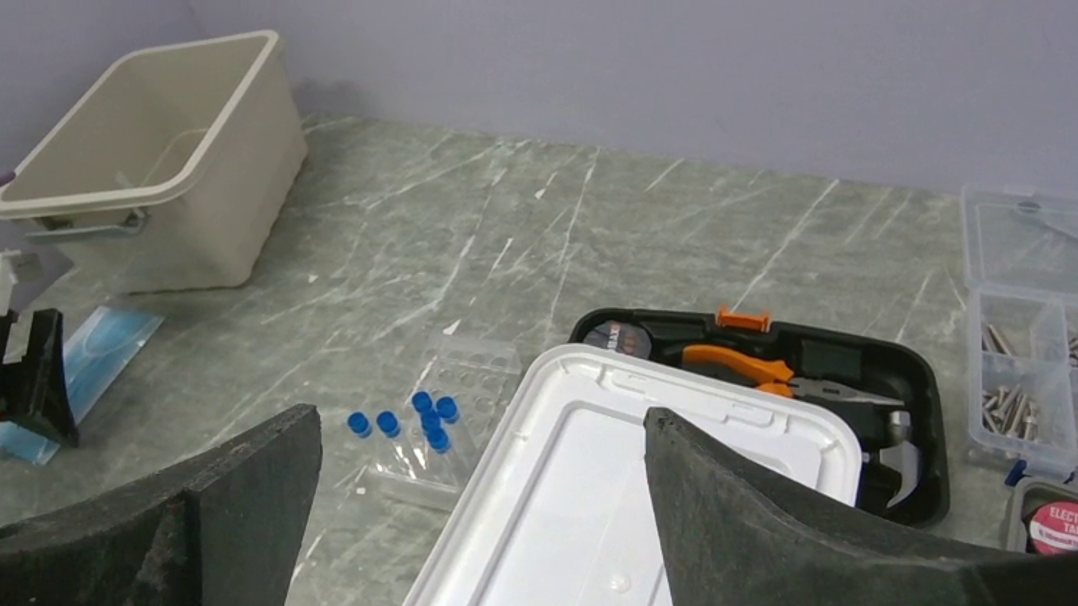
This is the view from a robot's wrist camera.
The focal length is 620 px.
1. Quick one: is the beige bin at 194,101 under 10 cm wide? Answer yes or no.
no
